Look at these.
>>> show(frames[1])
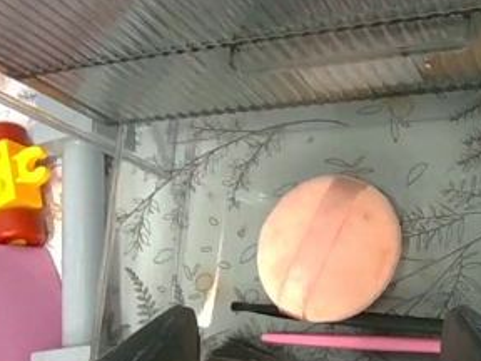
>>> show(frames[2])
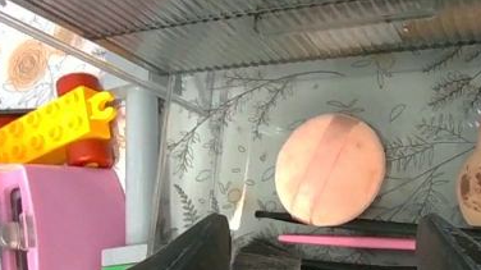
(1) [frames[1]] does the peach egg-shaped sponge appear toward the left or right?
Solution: Right.
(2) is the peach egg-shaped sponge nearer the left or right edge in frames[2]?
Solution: Right.
